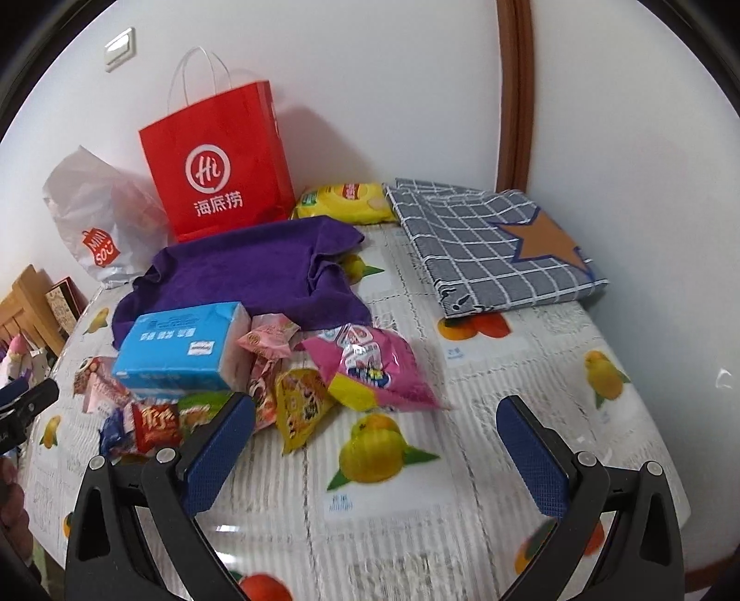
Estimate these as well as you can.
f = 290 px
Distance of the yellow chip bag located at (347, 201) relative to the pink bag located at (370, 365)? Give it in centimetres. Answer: I'd say 35 cm.
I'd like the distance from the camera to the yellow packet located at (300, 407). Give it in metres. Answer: It's 0.20 m away.
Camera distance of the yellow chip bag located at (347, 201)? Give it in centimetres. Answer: I'd estimate 45 cm.
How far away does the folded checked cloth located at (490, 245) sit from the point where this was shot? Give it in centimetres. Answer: Its depth is about 37 cm.
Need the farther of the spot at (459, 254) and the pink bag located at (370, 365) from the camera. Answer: The spot at (459, 254) is deeper.
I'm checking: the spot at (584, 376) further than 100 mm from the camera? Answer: Yes
